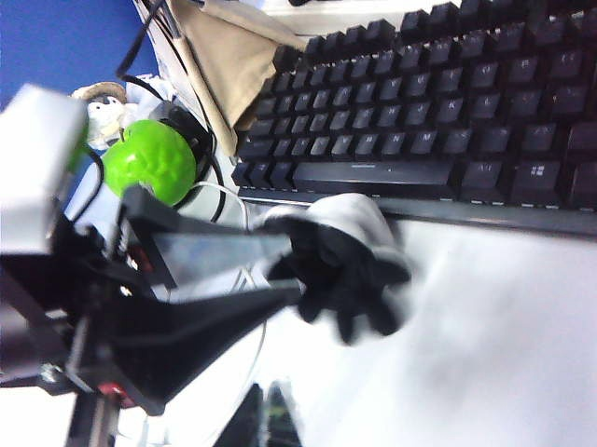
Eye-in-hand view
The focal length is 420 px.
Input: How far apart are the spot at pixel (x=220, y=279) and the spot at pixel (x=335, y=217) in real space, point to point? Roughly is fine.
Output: about 6 in
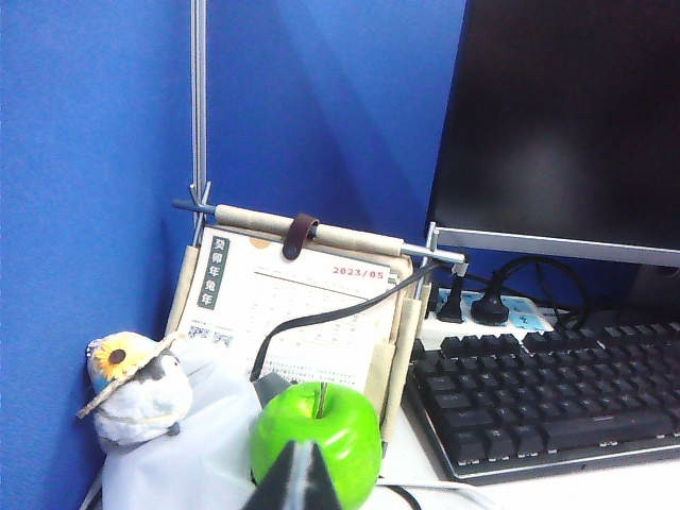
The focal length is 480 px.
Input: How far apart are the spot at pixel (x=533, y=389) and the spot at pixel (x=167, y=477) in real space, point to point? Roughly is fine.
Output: about 11 in
